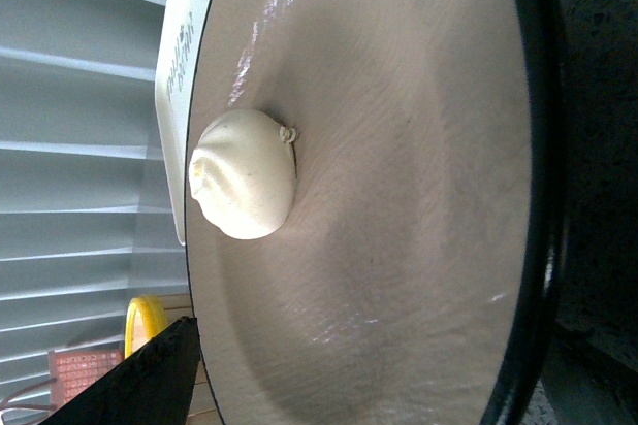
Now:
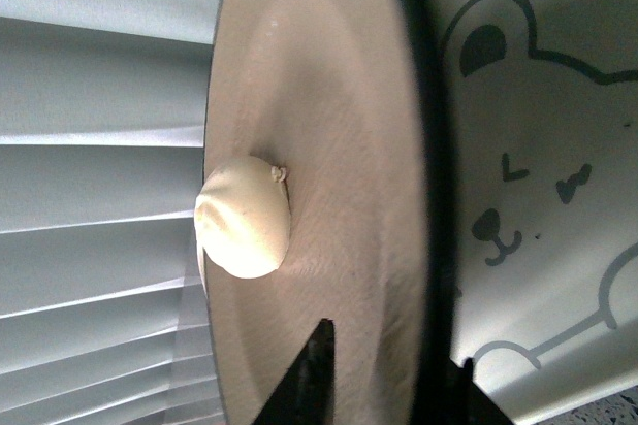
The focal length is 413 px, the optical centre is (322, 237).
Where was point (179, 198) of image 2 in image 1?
[144, 55]
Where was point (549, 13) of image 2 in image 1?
out of view
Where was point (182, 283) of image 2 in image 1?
[144, 153]
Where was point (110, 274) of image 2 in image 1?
[81, 128]
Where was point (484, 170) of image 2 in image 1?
out of view
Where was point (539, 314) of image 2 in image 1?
out of view
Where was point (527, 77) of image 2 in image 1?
out of view
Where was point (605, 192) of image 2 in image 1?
out of view
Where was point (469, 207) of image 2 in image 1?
out of view
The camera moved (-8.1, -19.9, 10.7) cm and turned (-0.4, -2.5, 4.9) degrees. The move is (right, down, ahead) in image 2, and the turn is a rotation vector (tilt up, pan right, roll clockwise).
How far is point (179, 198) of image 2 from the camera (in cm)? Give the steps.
In image 1: (144, 55)
Lens distortion: small
With the camera's turn undone = (144, 55) rotated by (0.4, 2.5, -4.9) degrees = (150, 70)
Parallax in y = 70 - 198 = -128 px
Pixels from centre = 70 - 237 = -167 px
Depth = (focal length · move down - pixels from centre · move ahead) / parallax = (413 · (-19.9) - (-167) · 10.7) / (-128) = (-8218.7 - (-1786.9)) / (-128) = -6431.8 / (-128) = 50.2 cm
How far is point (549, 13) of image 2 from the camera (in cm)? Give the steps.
In image 1: out of view, so can't triangulate
Estimated depth ≈ 10.1 cm
